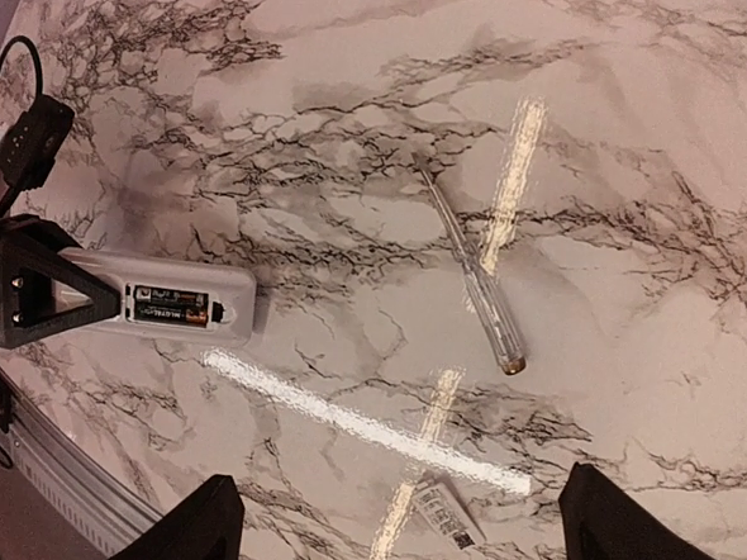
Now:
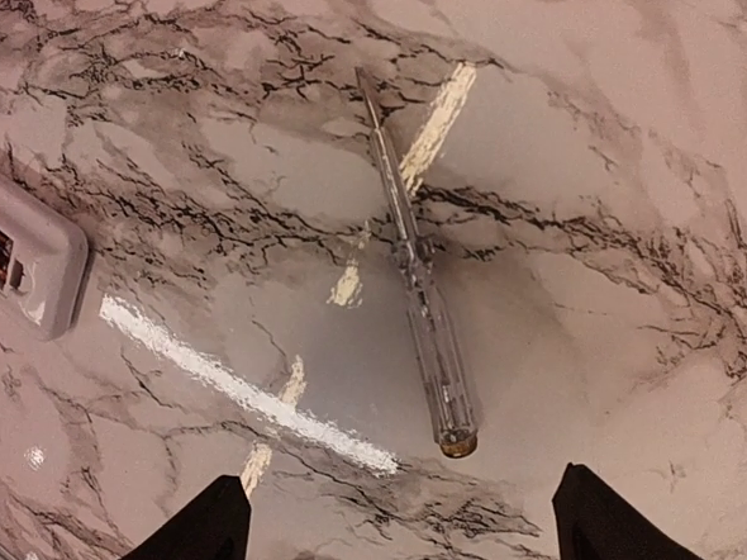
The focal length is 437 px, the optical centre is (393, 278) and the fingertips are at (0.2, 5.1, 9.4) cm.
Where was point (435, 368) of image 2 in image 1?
[489, 317]
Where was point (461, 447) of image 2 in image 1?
[514, 365]
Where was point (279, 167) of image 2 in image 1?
[380, 218]
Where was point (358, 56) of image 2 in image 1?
[412, 145]
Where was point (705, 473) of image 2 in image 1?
[720, 381]
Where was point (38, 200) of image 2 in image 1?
[223, 263]
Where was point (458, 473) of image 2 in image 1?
[521, 392]
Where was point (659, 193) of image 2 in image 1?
[616, 181]
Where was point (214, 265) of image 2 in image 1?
[351, 281]
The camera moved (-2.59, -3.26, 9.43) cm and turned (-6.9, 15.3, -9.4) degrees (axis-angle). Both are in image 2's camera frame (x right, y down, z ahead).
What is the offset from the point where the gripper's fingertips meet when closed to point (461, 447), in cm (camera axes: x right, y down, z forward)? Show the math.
Match in image 1: (514, 365)
Lens distortion: small
Without the rotation = (514, 365) rotated by (6.9, -15.3, 9.4) degrees = (383, 318)
Disparity in y = 318 − 447 = -129 px
Pixels from centre = 318 − 278 = 40 px
Depth = (focal length × move down − pixels from centre × move ahead) ÷ disparity = (437 × (-3.26) − 40 × 9.43) ÷ (-129) = (-1424.62 − 377.2) ÷ (-129) = -1801.82 ÷ (-129) = 14.0 cm
Right of the camera ≈ 2.3 cm
Down from the camera ≈ 5.8 cm
Offset = (right, down, depth) − fingertips = (2.3, 5.8, 14.0) − (0.2, 5.1, 9.4) = (2.1, 0.7, 4.6) cm
Would the fingertips close on that exact spot? no
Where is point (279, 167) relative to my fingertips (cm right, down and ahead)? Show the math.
Match in image 1: (380, 218)
Lens distortion: too large to triangulate
Depth ≈ 13.7 cm
Right of the camera ≈ -3.8 cm
Down from the camera ≈ -3.6 cm
Offset = (right, down, depth) − fingertips = (-3.8, -3.6, 13.7) − (0.2, 5.1, 9.4) = (-4.0, -8.7, 4.3) cm
Would the fingertips close on that exact spot? no
